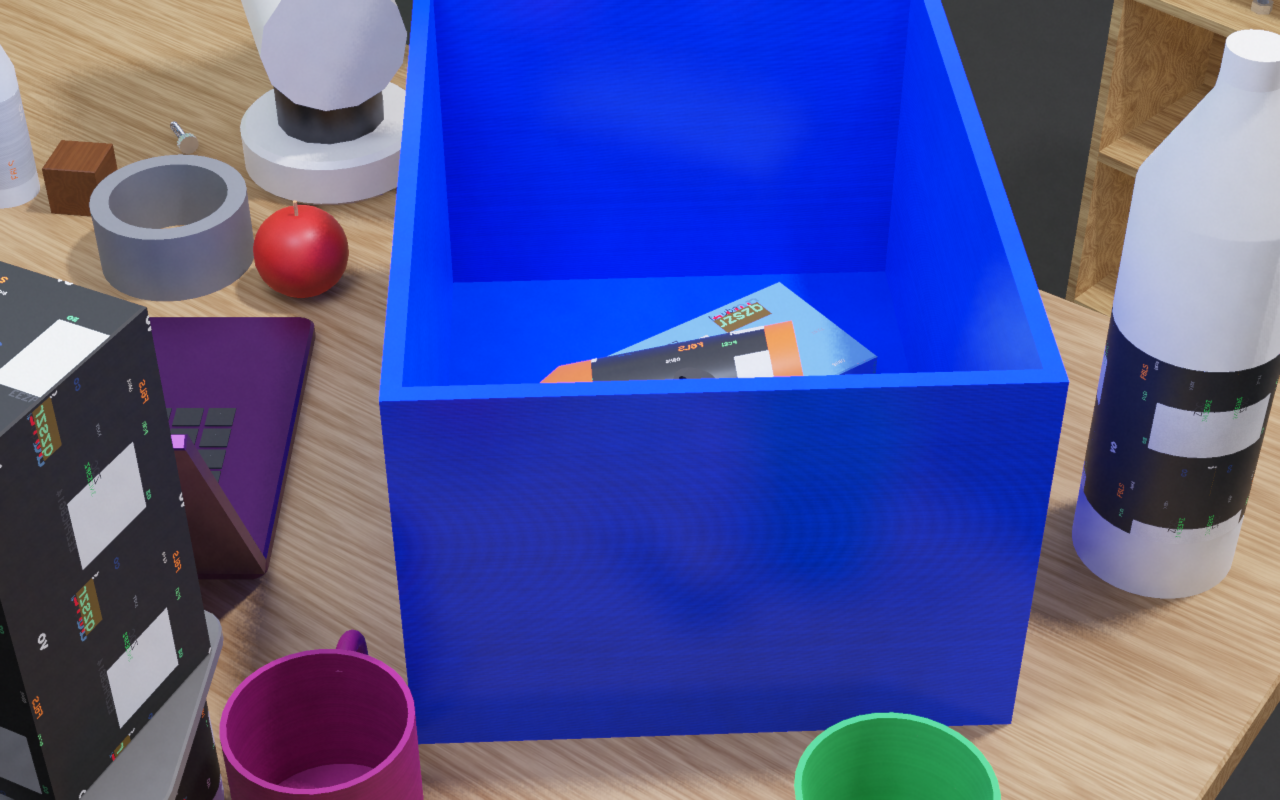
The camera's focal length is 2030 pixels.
How far away from the viewer does the block at (76, 175) sit, in centimetres?
Answer: 136.0 cm
Compute the depth of the bolt at (184, 139) in camera coordinates. In centimetres, please.
Answer: 143.4 cm
what is distance of the bottle at (1190, 342) to the camera
In centimetres, please.
Answer: 99.0 cm
How far would I have to move to get from the bottle at (1190, 342) to the surface at (1244, 421) in a straight line, in centimetres?
Answer: 6.3 cm
Of the surface at (690, 122) and the surface at (104, 99), which is a longer way from the camera?
Answer: the surface at (104, 99)
Is the surface at (765, 247) more remote from the camera than the surface at (1244, 421)? Return a boolean.
Answer: true
distance from camera to the surface at (1022, 709), in centimetres?
Answer: 103.2 cm
What's the range from the camera to the surface at (766, 355), in centimetres?
Answer: 104.1 cm
